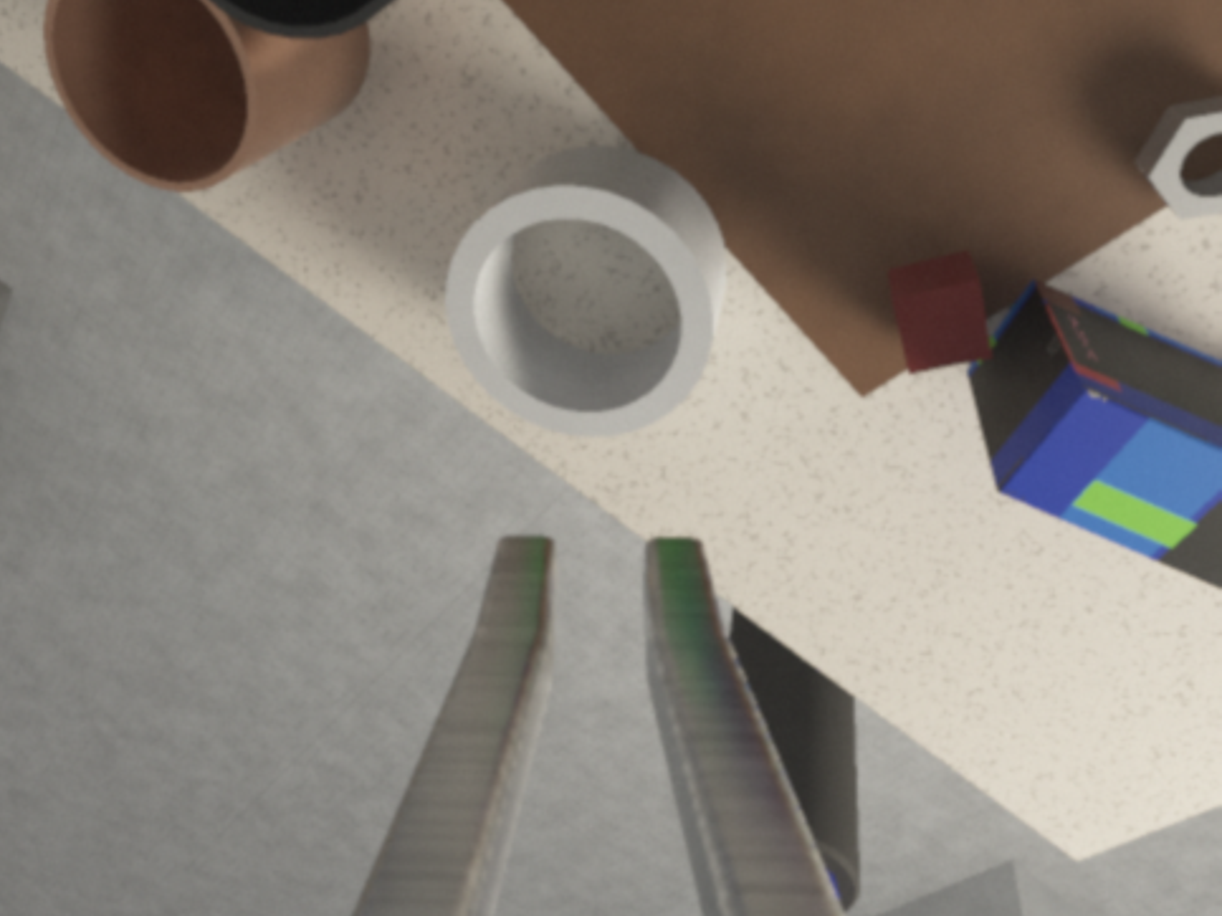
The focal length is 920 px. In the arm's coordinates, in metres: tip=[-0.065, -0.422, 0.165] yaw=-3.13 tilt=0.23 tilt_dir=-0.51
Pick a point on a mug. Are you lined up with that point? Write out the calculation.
Mug: pixel (183, 72)
Going straight down, the gripper lands at: (725, 166)
Offset right in the picture ≈ -0.199 m
Offset up in the picture ≈ 0.029 m
Picture right, in the arm's axes = (cos(yaw), sin(yaw)) = (cos(-3.13), sin(-3.13)) = (-1.000, -0.012)
Picture up, in the arm's axes = (-sin(yaw), cos(yaw)) = (0.012, -1.000)
Move = offset right · picture right + offset up · picture up = -0.199 · (-1.000, -0.012) + 0.029 · (0.012, -1.000) = (0.199, -0.027) m
Goal = tip + move = (-0.065, -0.422) + (0.199, -0.027) = (0.134, -0.449) m
Length of the move = √(0.199² + (-0.027)²) = 0.201 m
Lined up (within 0.02 m)? 0.201 ≥ 0.02, so no
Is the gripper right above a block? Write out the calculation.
Block: pixel (939, 312)
Going straight down, the gripper lands at: (725, 166)
Offset right in the picture ≈ 0.079 m
Offset up in the picture ≈ -0.038 m
Picture right, in the arm's axes = (cos(yaw), sin(yaw)) = (cos(-3.13), sin(-3.13)) = (-1.000, -0.012)
Picture up, in the arm's axes = (-sin(yaw), cos(yaw)) = (0.012, -1.000)
Move = offset right · picture right + offset up · picture up = 0.079 · (-1.000, -0.012) + (-0.038) · (0.012, -1.000) = (-0.079, 0.037) m
Goal = tip + move = (-0.065, -0.422) + (-0.079, 0.037) = (-0.144, -0.385) m
Length of the move = √((-0.079)² + 0.037²) = 0.087 m
Lined up (within 0.02 m)? 0.087 ≥ 0.02, so no
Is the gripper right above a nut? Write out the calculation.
Nut: pixel (1170, 150)
Going straight down, the gripper lands at: (725, 166)
Offset right in the picture ≈ 0.136 m
Offset up in the picture ≈ 0.018 m
Picture right, in the arm's axes = (cos(yaw), sin(yaw)) = (cos(-3.13), sin(-3.13)) = (-1.000, -0.012)
Picture up, in the arm's axes = (-sin(yaw), cos(yaw)) = (0.012, -1.000)
Move = offset right · picture right + offset up · picture up = 0.136 · (-1.000, -0.012) + 0.018 · (0.012, -1.000) = (-0.136, -0.020) m
Goal = tip + move = (-0.065, -0.422) + (-0.136, -0.020) = (-0.201, -0.442) m
Length of the move = √((-0.136)² + (-0.020)²) = 0.137 m
Lined up (within 0.02 m)? 0.137 ≥ 0.02, so no
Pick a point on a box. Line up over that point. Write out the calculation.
Box: pixel (1106, 428)
Going straight down, the gripper lands at: (725, 166)
Offset right in the picture ≈ 0.121 m
Offset up in the picture ≈ -0.045 m
Picture right, in the arm's axes = (cos(yaw), sin(yaw)) = (cos(-3.13), sin(-3.13)) = (-1.000, -0.012)
Picture up, in the arm's axes = (-sin(yaw), cos(yaw)) = (0.012, -1.000)
Move = offset right · picture right + offset up · picture up = 0.121 · (-1.000, -0.012) + (-0.045) · (0.012, -1.000) = (-0.122, 0.044) m
Goal = tip + move = (-0.065, -0.422) + (-0.122, 0.044) = (-0.187, -0.378) m
Length of the move = √((-0.122)² + 0.044²) = 0.130 m
Lined up before moving (within 0.02 m)? 0.130 ≥ 0.02, so no
